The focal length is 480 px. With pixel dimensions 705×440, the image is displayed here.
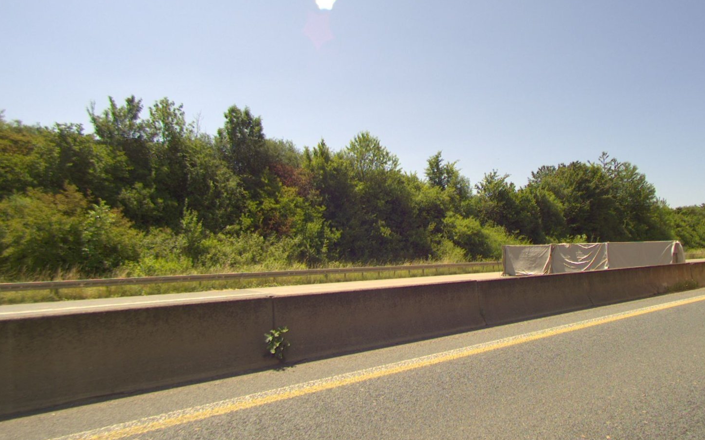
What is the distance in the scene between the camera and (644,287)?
40.9ft

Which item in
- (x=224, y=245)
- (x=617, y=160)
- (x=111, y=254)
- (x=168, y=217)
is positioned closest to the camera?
(x=111, y=254)

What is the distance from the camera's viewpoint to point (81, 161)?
28.6 m

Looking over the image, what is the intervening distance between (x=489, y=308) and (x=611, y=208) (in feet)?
210

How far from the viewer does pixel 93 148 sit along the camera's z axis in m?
30.0

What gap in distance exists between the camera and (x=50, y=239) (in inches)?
936

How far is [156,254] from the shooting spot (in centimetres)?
2680

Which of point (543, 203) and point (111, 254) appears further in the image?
point (543, 203)

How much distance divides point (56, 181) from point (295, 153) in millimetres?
16885

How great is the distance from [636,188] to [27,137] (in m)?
70.4

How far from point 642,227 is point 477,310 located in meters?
69.3

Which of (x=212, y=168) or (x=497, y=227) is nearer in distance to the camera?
(x=212, y=168)

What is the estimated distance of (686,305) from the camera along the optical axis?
33.6ft

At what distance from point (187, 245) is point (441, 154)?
2857 centimetres

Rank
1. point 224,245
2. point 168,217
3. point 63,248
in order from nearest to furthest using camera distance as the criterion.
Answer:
point 63,248, point 224,245, point 168,217

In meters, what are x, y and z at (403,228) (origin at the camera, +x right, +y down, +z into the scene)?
(4.37, 0.74, 40.37)

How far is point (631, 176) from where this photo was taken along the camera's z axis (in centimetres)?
7001

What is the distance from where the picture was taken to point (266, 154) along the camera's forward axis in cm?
3769

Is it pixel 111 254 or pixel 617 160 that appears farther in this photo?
pixel 617 160

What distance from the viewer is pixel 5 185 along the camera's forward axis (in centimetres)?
2652

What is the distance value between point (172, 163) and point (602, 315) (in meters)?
32.8

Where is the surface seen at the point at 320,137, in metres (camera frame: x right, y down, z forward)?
(-2.42, -6.19, 38.07)

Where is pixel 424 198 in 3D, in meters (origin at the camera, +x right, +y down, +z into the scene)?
(6.23, -1.73, 41.27)
